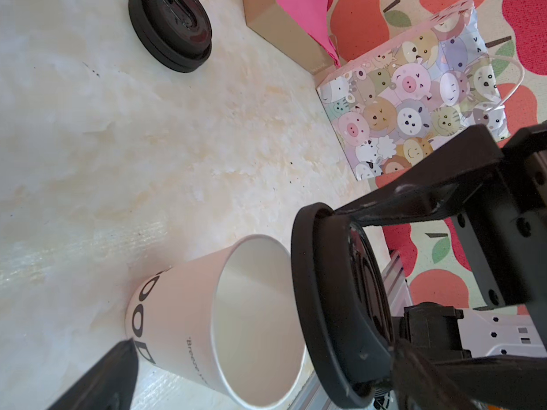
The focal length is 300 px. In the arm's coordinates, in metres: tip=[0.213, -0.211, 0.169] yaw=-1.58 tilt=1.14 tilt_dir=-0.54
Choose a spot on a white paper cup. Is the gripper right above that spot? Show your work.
White paper cup: pixel (195, 319)
Going straight down, the gripper lands at: (73, 345)
Error right in the image ≈ 0.019 m
Error up in the image ≈ 0.012 m
Image right, in the arm's axes = (cos(yaw), sin(yaw)) = (cos(-1.58), sin(-1.58)) = (-0.009, -1.000)
Image up, in the arm's axes = (-sin(yaw), cos(yaw)) = (1.000, -0.009)
Move = error right × image right + error up × image up = 0.019 × (-0.009, -1.000) + 0.012 × (1.000, -0.009) = (0.012, -0.019) m
New position = tip + move = (0.213, -0.211) + (0.012, -0.019) = (0.225, -0.230) m
Length of the move = √(0.012² + (-0.019)²) = 0.022 m
Lined up (within 0.02 m)? 0.022 ≥ 0.02, so no
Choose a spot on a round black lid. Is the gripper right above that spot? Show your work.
Round black lid: pixel (336, 315)
Going straight down, the gripper lands at: (73, 345)
Error right in the image ≈ 0.032 m
Error up in the image ≈ 0.011 m
Image right, in the arm's axes = (cos(yaw), sin(yaw)) = (cos(-1.58), sin(-1.58)) = (-0.009, -1.000)
Image up, in the arm's axes = (-sin(yaw), cos(yaw)) = (1.000, -0.009)
Move = error right × image right + error up × image up = 0.032 × (-0.009, -1.000) + 0.011 × (1.000, -0.009) = (0.011, -0.032) m
New position = tip + move = (0.213, -0.211) + (0.011, -0.032) = (0.224, -0.243) m
Length of the move = √(0.011² + (-0.032)²) = 0.034 m
Lined up (within 0.02 m)? 0.034 ≥ 0.02, so no
